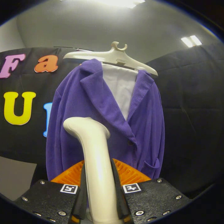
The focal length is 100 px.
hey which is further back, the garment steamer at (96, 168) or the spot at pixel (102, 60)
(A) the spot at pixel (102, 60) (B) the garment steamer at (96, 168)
A
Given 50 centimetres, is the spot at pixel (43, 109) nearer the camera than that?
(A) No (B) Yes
A
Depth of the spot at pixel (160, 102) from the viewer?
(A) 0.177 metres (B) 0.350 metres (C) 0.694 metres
B
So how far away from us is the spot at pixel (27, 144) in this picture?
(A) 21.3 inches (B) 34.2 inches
A
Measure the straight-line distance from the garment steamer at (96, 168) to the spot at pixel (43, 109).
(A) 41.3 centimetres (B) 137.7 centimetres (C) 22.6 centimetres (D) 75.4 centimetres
D
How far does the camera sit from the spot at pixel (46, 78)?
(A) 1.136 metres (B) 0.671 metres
B
